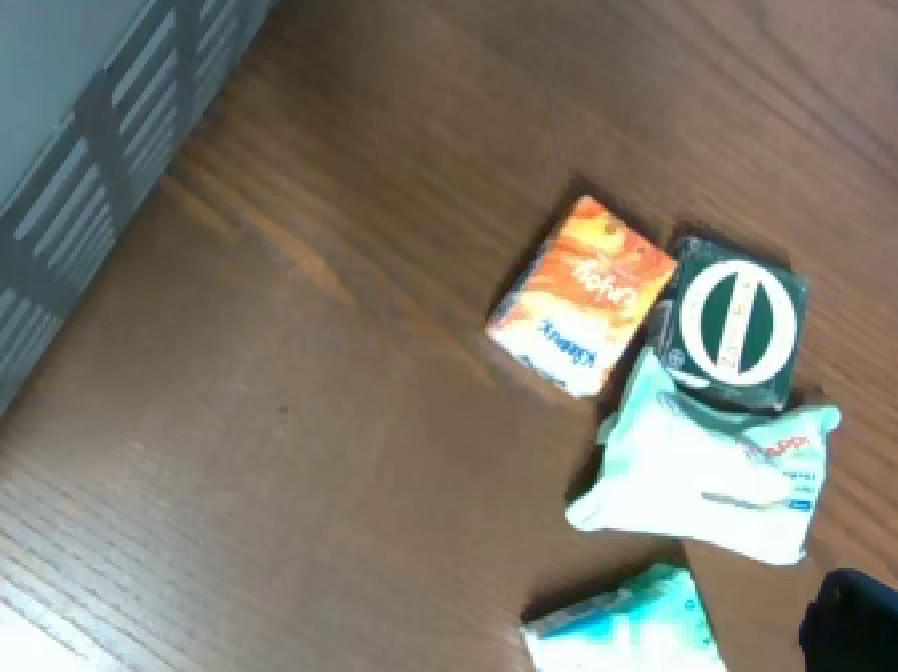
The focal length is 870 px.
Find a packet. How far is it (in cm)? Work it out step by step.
Location: (712, 473)
Edge pixels: (601, 435), (817, 502)
Span in the image = √((817 - 601)² + (502 - 435)²) = 226 px
Physical span ≈ 9.8 cm
Depth = focal length × physical span / span in the image = 870 × 9.8 / 226 = 37.7 cm
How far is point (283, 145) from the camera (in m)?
0.388
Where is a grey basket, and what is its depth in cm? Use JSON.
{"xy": [57, 97], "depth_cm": 10.9}
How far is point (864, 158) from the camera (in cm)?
43.7
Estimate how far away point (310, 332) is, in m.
0.379
